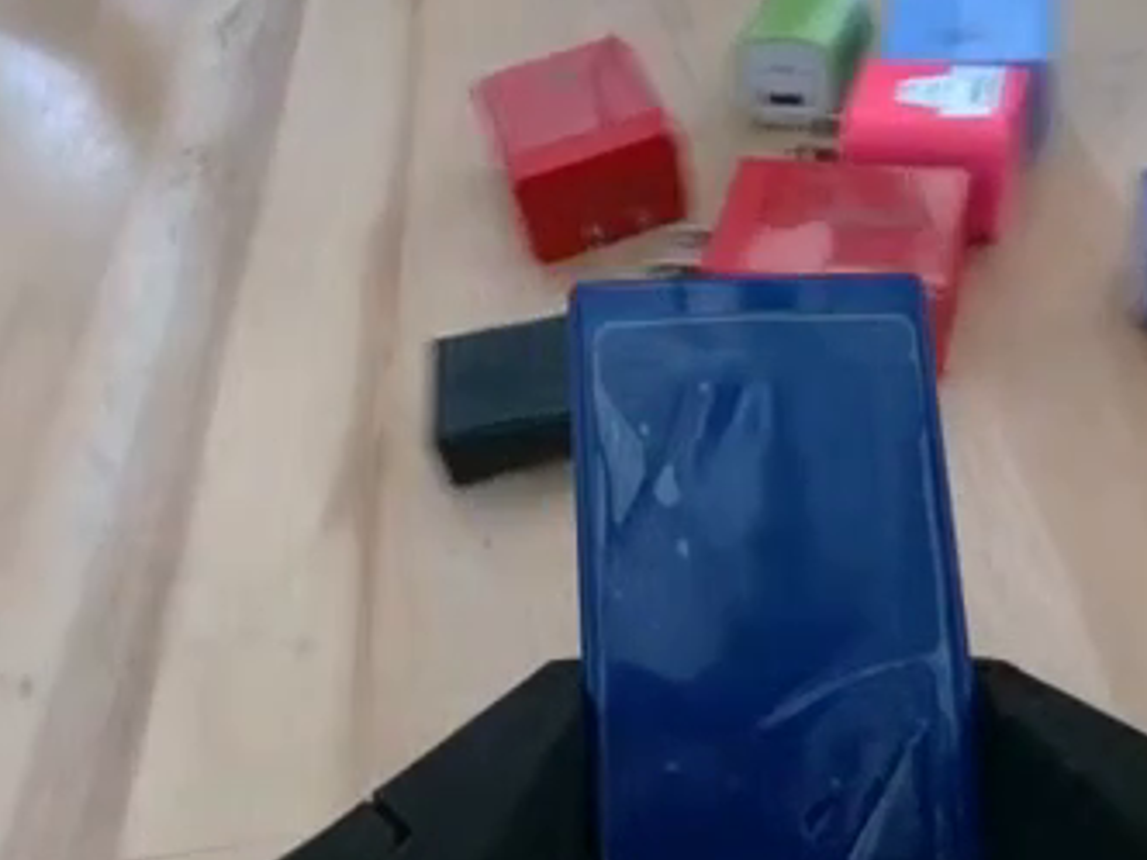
After the wrist spins the camera half a turn around its viewing axis, where would the red block near (578, 126) be relative to the blue block near (779, 678): left or right? Answer: Right
Which would survive longer if the image were gradually cropped from the left: the red block near (578, 126) or the blue block near (779, 678)? Answer: The blue block
If the two were slid sideways, each keeping its distance from the camera, until they overlapped in the picture, which of the red block near (578, 126) or the blue block near (779, 678) would be partly hidden? Answer: The red block
